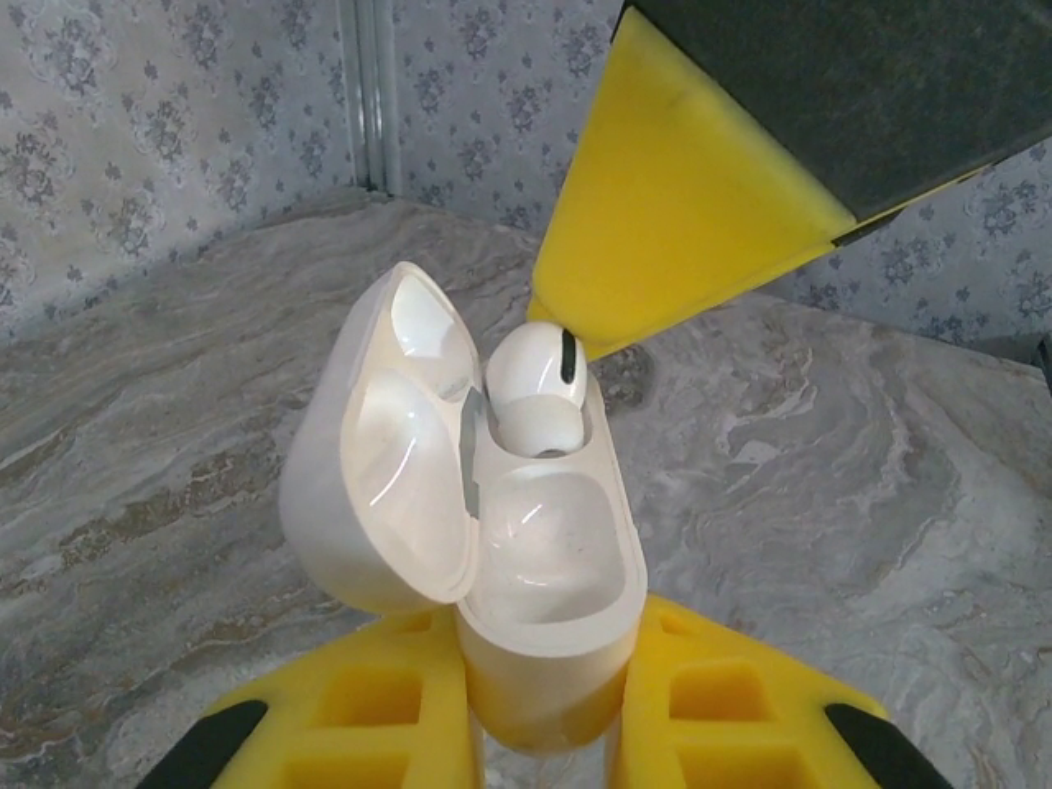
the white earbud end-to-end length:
2.0 cm
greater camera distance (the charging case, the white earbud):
The white earbud
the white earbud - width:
1.4 cm
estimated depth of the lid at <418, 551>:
6.3 cm
